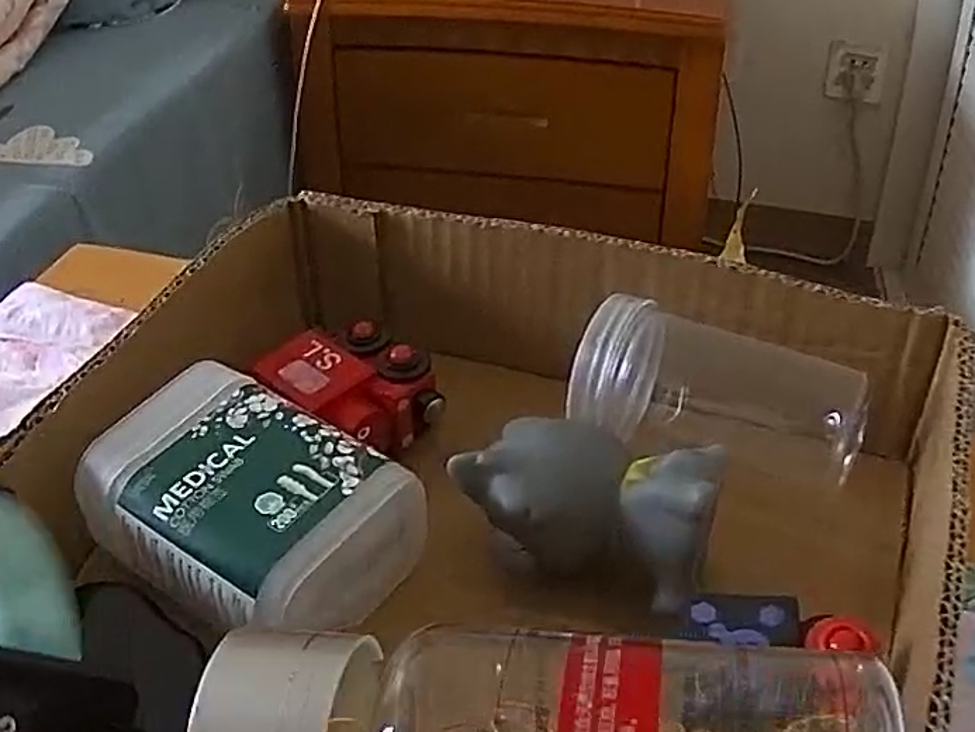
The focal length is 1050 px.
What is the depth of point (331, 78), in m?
1.071
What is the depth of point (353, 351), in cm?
35.3
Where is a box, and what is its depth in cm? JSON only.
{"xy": [495, 299], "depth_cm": 37.7}
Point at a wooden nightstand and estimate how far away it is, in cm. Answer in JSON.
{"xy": [518, 83], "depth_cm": 104.9}
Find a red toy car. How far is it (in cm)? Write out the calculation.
Position in the image: (362, 382)
Edge pixels: (291, 339), (434, 420)
Apparent size = sqrt((434 - 291)^2 + (420 - 339)^2) = 164 px
Physical size ≈ 5.7 cm
Depth = focal length * physical size / apparent size = 1050 * 5.7 / 164 = 36.5 cm
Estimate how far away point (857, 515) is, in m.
0.339
